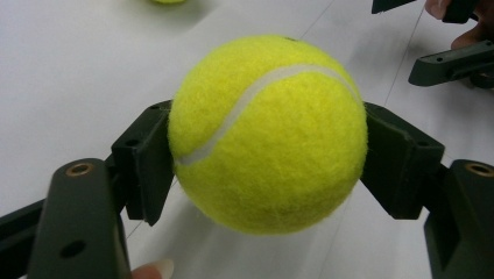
How much jaw opening does the tennis ball at pixel column 268, row 128 require? Roughly is fine.
Answer:
Approx. 6 cm.
Give me the range from the camera to the tennis ball at pixel column 268, row 128. Roughly is fine.
Answer:
Approx. 7 cm.
